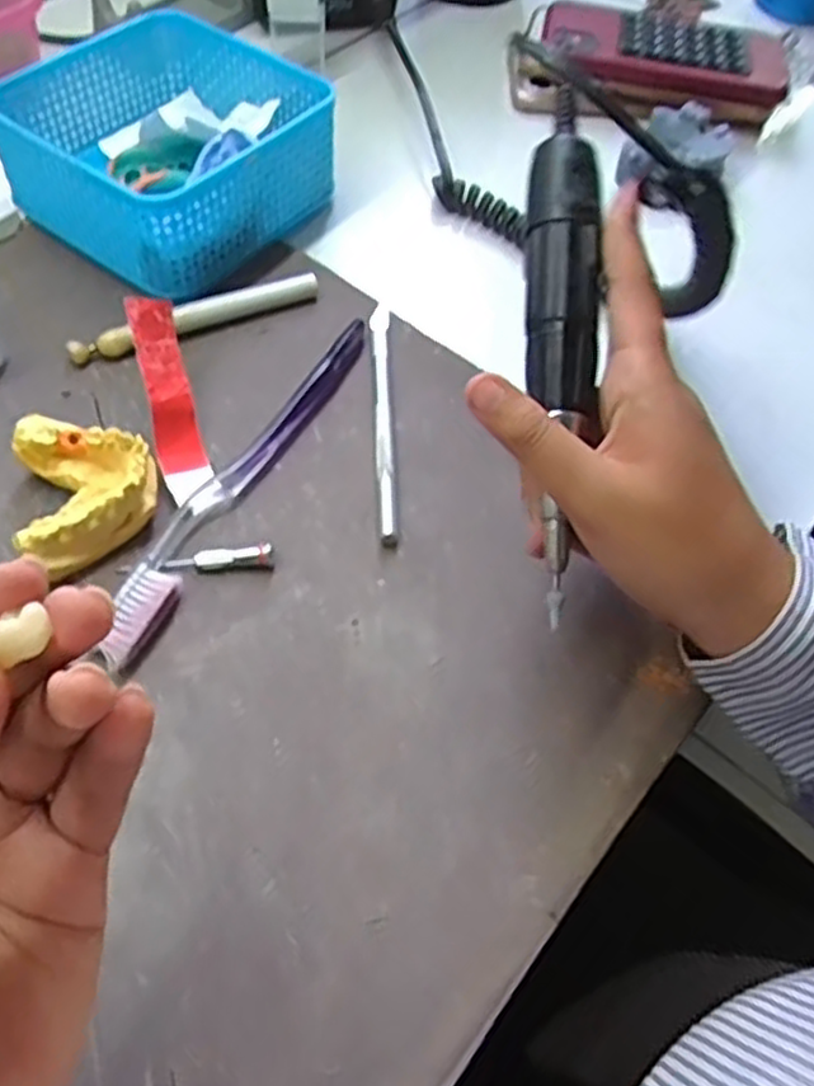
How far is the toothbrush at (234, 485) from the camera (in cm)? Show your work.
Opposite edges: (351, 322), (98, 666)
Actual span parallel to the image plane ≈ 17.6 cm
Span in pixels = sqrt((351 - 98)^2 + (666 - 322)^2) = 427 px
Focal length ≈ 890 px
Depth = focal length * actual span / span in pixels = 890 * 17.6 / 427 = 36.7 cm
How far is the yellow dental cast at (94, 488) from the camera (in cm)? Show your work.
Opposite edges: (54, 419), (55, 583)
Actual span parallel to the image plane ≈ 6.4 cm
Span in pixels = sqrt((55 - 54)^2 + (583 - 419)^2) = 164 px
Depth = focal length * actual span / span in pixels = 890 * 6.4 / 164 = 34.7 cm
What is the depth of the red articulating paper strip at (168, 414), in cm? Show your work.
Opposite edges: (140, 296), (190, 496)
Actual span parallel to the image plane ≈ 8.6 cm
Span in pixels = sqrt((190 - 140)^2 + (496 - 296)^2) = 206 px
Depth = focal length * actual span / span in pixels = 890 * 8.6 / 206 = 37.2 cm
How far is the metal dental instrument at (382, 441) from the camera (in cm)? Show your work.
Opposite edges: (378, 305), (389, 548)
Actual span parallel to the image plane ≈ 10.7 cm
Span in pixels = sqrt((389 - 378)^2 + (548 - 305)^2) = 243 px
Depth = focal length * actual span / span in pixels = 890 * 10.7 / 243 = 39.2 cm
